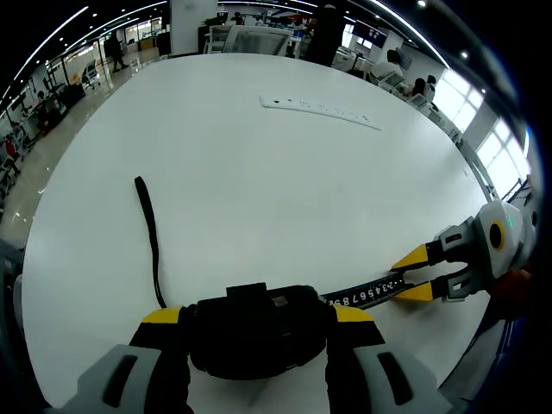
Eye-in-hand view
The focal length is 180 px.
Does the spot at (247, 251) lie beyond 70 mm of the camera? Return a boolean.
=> True
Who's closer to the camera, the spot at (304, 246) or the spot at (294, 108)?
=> The spot at (304, 246)
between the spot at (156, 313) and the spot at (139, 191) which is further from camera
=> The spot at (139, 191)
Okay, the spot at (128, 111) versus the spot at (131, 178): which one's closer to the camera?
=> The spot at (131, 178)
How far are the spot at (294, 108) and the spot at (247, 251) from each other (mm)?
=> 288 mm
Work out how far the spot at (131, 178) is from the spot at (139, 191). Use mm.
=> 36 mm
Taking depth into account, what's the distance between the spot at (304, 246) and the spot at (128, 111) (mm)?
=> 428 mm
